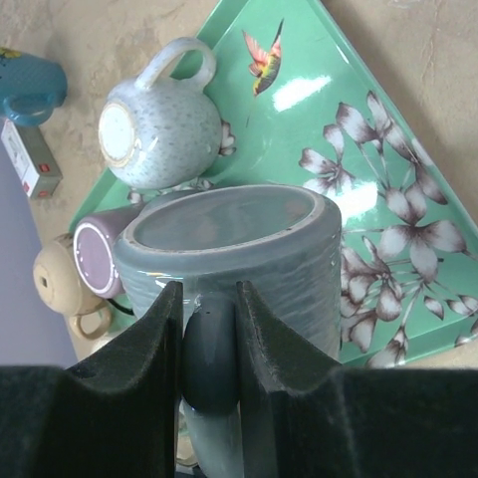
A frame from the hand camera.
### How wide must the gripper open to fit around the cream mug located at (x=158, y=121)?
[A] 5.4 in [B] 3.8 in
B

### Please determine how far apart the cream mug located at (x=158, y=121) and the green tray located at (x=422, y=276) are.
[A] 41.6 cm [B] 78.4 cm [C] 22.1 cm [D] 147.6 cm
C

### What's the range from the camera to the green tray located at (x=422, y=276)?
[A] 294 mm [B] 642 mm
A

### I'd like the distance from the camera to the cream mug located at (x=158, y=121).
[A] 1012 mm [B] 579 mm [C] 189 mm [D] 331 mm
D

